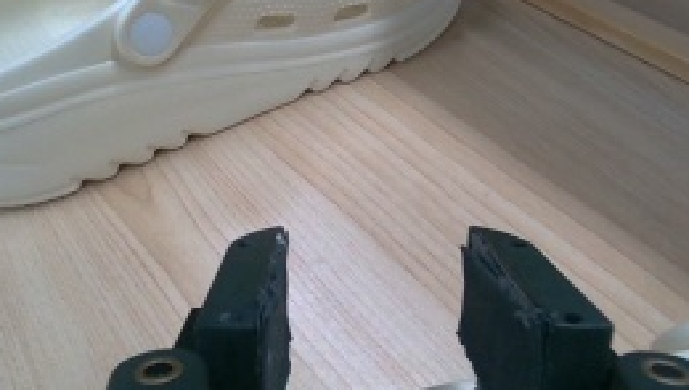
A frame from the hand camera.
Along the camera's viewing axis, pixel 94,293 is 19.5 centimetres out.
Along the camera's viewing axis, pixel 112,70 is 20.7 centimetres out.
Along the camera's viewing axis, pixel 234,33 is 22.9 centimetres out.
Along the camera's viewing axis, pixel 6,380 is 17.3 centimetres out.
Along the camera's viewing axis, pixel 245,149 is 24.4 centimetres out.
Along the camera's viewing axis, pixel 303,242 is 21.0 centimetres out.
